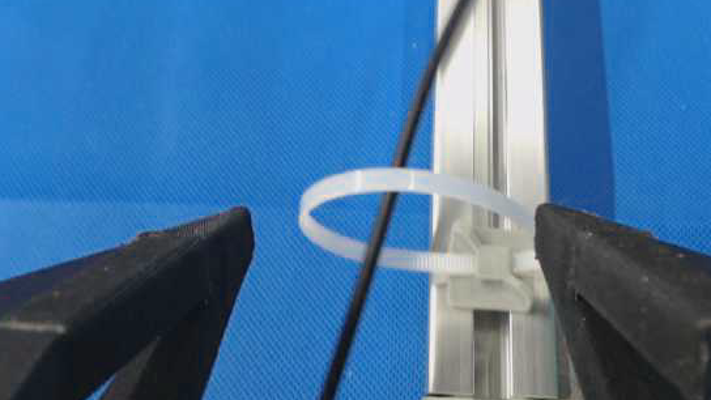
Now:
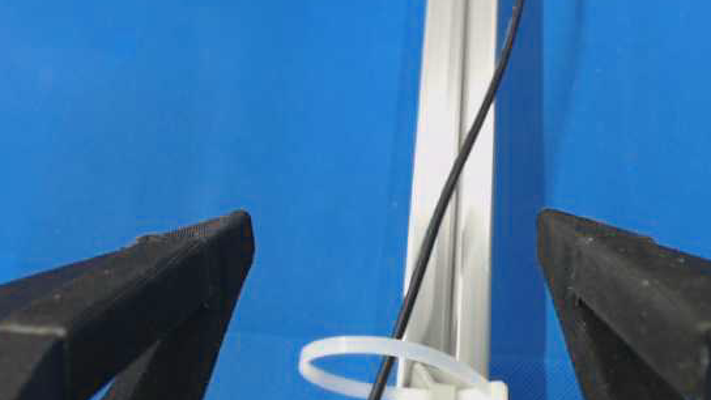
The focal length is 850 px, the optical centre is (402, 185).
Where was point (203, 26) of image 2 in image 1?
out of view
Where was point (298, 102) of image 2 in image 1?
out of view
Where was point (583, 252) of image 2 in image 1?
on the gripper
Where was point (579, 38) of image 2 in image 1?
out of view
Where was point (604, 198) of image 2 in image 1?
[679, 20]
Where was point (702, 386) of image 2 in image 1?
on the gripper
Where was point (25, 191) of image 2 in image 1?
out of view
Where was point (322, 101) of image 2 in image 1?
out of view
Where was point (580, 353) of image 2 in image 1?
on the gripper
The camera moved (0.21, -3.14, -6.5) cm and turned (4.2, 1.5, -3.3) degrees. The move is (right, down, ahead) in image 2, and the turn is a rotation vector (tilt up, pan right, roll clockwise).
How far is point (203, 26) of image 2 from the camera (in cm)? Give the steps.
Same point in image 1: out of view, so can't triangulate
Depth ≈ 37.8 cm
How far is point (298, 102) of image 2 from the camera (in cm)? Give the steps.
Same point in image 1: out of view, so can't triangulate
Depth ≈ 35.7 cm
